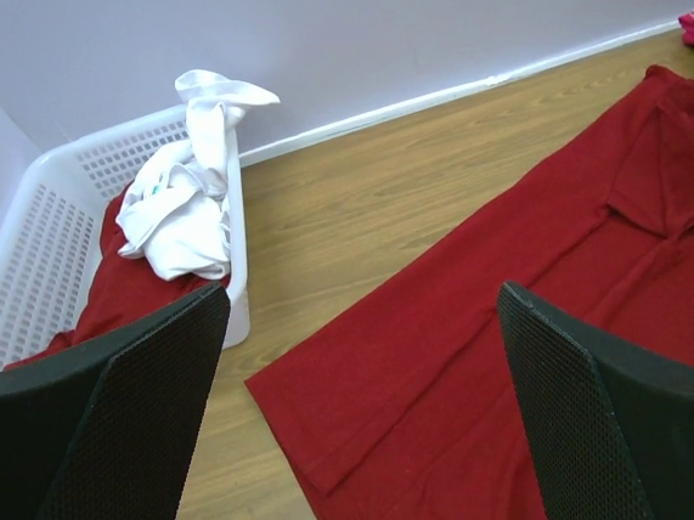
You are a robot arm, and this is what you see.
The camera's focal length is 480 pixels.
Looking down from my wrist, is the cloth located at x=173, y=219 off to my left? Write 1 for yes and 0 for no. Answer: 1
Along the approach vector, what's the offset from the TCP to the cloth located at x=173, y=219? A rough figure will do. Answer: Around 252mm to go.
